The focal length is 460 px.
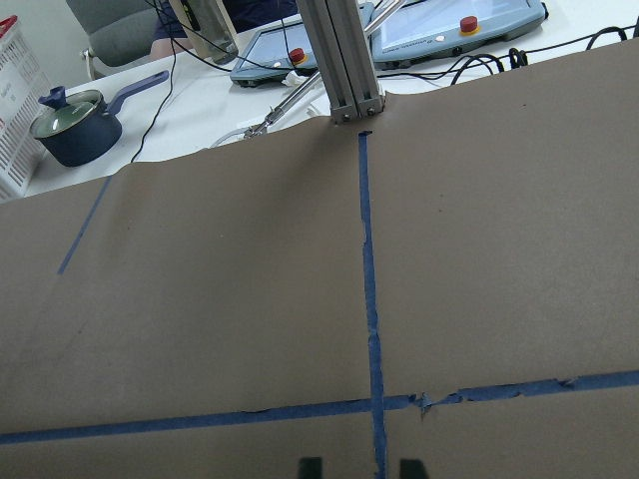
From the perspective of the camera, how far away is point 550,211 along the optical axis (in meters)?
0.412

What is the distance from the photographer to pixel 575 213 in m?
0.402

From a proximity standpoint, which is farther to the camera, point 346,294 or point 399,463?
point 346,294

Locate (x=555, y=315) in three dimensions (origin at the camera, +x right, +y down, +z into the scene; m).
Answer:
(0.177, 0.059, 0.348)

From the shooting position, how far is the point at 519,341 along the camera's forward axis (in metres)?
0.343

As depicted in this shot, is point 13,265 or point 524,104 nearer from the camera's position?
point 524,104

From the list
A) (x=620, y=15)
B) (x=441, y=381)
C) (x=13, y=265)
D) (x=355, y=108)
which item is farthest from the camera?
(x=620, y=15)

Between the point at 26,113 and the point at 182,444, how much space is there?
39.48 inches

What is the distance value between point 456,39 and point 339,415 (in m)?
0.694

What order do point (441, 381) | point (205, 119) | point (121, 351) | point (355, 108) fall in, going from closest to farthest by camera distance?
point (441, 381) → point (121, 351) → point (355, 108) → point (205, 119)

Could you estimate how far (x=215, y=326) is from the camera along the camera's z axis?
447mm

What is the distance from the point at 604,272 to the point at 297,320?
254 millimetres

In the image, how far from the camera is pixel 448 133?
1.732 ft

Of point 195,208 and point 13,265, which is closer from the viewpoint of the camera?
point 195,208

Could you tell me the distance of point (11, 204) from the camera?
764mm

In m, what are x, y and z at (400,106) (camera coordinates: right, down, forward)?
(0.102, -0.168, 0.590)

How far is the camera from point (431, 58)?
82.4 cm

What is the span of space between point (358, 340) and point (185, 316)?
0.188 metres

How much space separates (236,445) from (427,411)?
0.150 m

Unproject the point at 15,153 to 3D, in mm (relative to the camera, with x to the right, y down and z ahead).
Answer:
(-655, -182, 988)

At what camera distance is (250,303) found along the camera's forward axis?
1.482 ft

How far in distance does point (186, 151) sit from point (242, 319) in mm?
554

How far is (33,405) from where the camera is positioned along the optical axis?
0.453 metres
